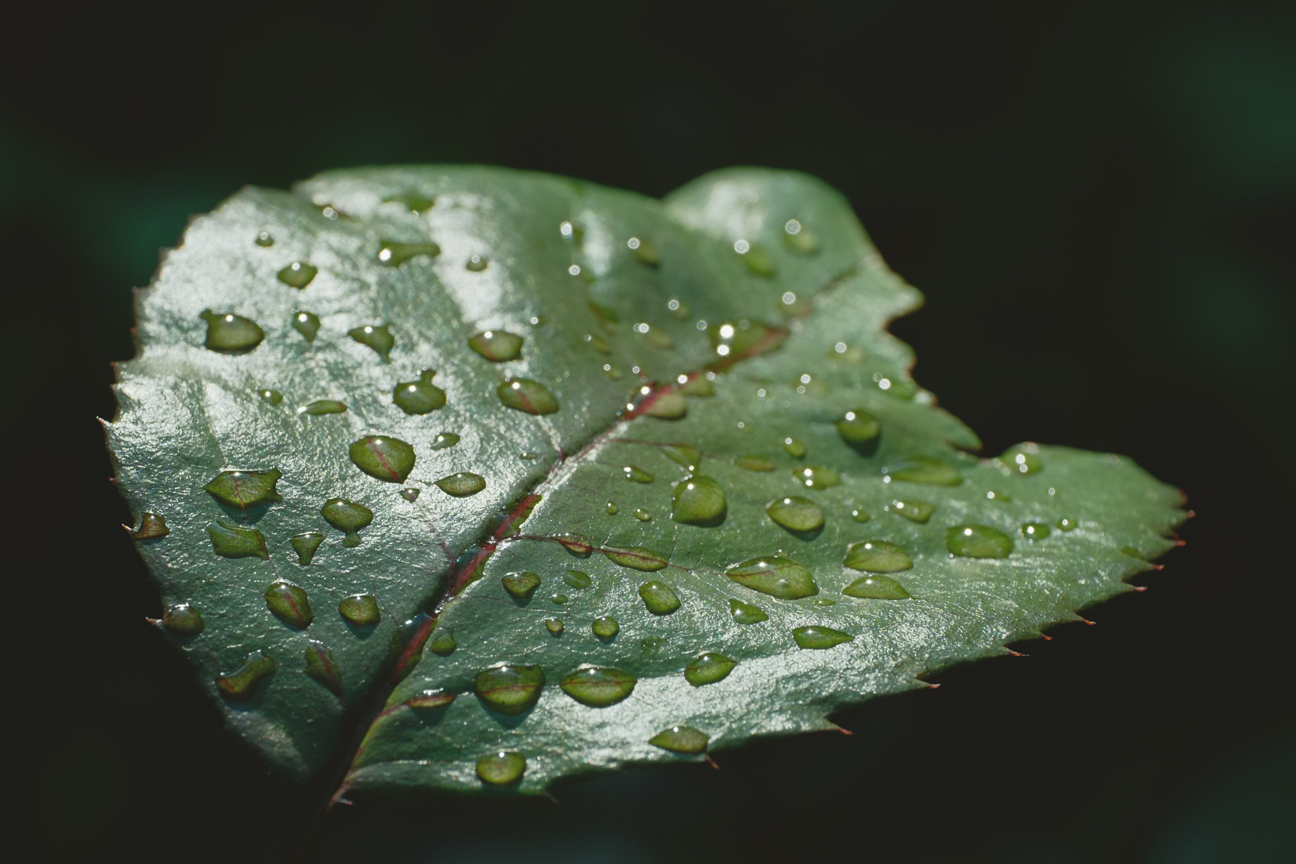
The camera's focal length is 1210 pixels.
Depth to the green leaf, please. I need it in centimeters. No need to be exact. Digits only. 6
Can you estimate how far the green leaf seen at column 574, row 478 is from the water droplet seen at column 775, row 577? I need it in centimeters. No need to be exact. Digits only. 1
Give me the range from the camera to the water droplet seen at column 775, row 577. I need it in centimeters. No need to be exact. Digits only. 5
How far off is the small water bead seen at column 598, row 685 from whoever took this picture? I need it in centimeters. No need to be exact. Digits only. 5
